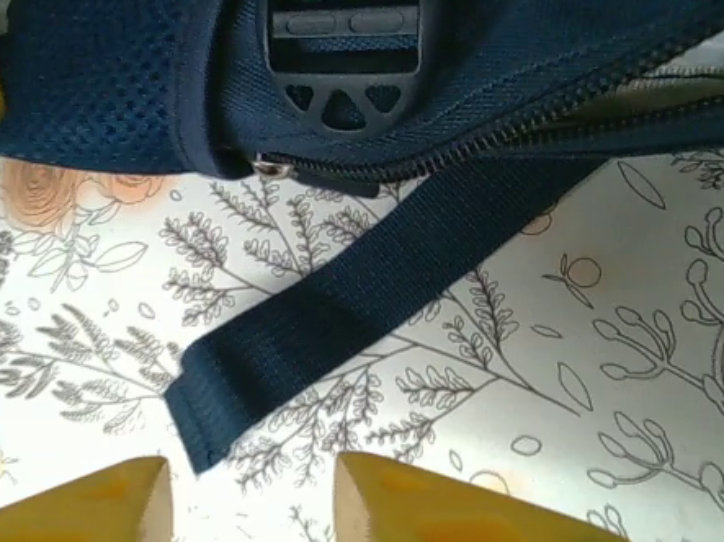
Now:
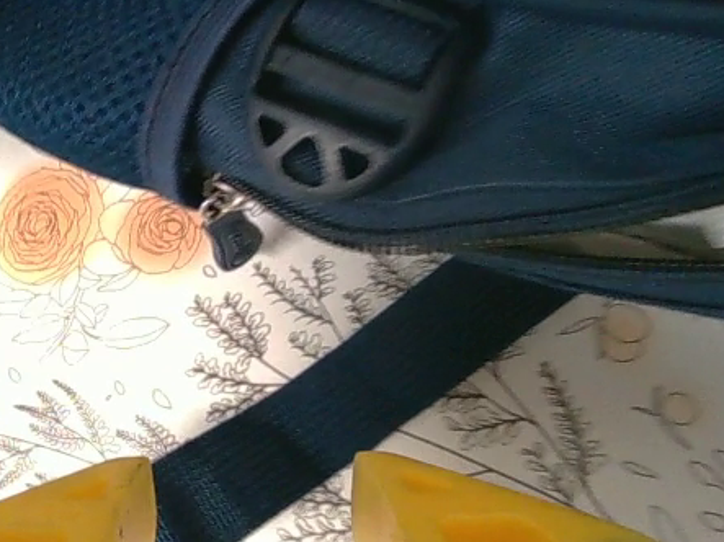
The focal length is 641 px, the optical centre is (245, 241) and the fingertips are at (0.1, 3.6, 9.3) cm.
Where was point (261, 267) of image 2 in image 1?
[217, 186]
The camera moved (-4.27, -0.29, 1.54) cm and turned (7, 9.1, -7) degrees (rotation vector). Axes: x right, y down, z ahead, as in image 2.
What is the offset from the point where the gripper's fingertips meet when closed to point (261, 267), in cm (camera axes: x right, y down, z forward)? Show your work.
In image 1: (217, 186)
Lens distortion: small
With the camera's turn undone = (217, 186) rotated by (-7, -9.1, 7) degrees = (116, 255)
Shift in x = 116 − 261 = -145 px
Pixels from centre = 116 − 245 = -129 px
Depth = (focal length × move right − pixels from centre × move ahead) / shift = (641 × (-4.27) − (-129) × 1.54) / (-145) = (-2737.07 − (-198.66)) / (-145) = -2538.41 / (-145) = 17.5 cm
Right of the camera = (x − centre x) × depth / focal length = (261 − 245) × 17.5 / 641 = 0.4 cm
Down from the camera = (y − centre y) × depth / focal length = (267 − 241) × 17.5 / 641 = 0.7 cm
Offset = (right, down, depth) − fingertips = (0.4, 0.7, 17.5) − (0.1, 3.6, 9.3) = (0.3, -2.9, 8.2) cm
Is that point where the fingertips would close? no
